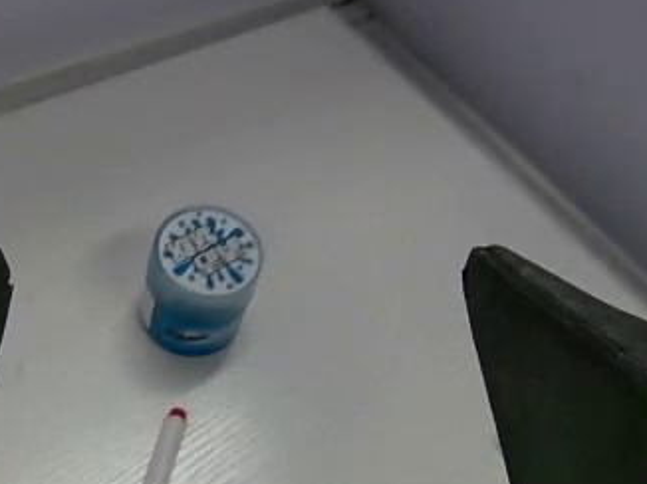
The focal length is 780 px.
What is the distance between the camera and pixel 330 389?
1.609 feet

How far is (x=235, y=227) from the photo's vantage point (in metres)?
0.456

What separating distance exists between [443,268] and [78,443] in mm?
281

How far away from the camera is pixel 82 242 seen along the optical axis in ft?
1.635

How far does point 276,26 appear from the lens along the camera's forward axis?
0.686 m

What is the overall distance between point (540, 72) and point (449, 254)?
0.641 feet

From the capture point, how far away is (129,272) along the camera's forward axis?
49.6 centimetres

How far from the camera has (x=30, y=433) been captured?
420 mm

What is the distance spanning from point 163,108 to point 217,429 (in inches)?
10.14

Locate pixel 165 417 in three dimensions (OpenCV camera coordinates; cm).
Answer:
(-9.0, 10.0, 44.6)

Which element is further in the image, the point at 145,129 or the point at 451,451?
the point at 145,129

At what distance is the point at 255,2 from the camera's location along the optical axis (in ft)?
2.306

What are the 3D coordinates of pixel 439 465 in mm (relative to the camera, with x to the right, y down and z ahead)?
(69, 133, 484)

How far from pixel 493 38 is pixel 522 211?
163mm

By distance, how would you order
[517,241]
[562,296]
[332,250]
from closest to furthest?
[562,296] < [332,250] < [517,241]

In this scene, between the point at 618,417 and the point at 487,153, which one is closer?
the point at 618,417

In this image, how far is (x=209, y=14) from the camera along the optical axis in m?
0.674

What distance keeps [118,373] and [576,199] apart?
42.9 cm

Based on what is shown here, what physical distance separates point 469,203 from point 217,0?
0.282 metres

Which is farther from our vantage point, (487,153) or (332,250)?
(487,153)

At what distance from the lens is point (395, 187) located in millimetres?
610

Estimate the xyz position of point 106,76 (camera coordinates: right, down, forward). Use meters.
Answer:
(-0.172, -0.131, 0.597)

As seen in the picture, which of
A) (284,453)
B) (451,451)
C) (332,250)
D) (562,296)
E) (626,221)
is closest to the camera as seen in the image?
(562,296)
